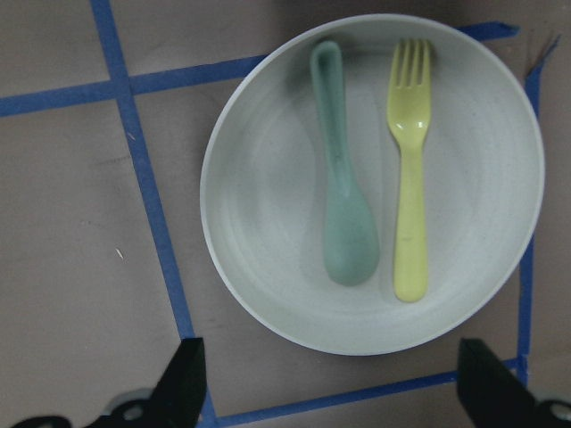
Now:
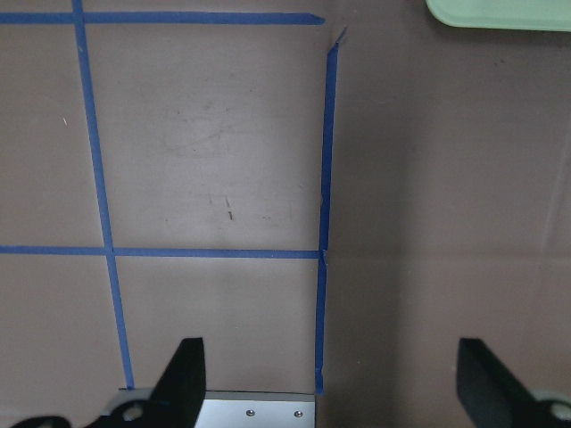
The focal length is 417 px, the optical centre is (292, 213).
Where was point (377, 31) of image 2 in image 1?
out of view
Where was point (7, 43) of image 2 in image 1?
[11, 157]
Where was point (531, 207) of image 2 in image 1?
out of view
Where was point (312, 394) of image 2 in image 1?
out of view
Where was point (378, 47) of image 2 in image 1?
out of view
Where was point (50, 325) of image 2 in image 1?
out of view
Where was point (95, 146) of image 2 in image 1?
[174, 282]
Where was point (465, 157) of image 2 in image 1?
out of view
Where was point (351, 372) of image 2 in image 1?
out of view
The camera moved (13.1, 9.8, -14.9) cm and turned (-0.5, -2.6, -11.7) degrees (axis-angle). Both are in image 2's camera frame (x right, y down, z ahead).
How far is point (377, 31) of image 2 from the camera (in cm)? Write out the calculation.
Match in image 1: out of view, so can't triangulate
Estimated depth ≈ 38.8 cm
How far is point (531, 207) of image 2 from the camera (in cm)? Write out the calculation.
Match in image 1: out of view, so can't triangulate
Estimated depth ≈ 43.9 cm
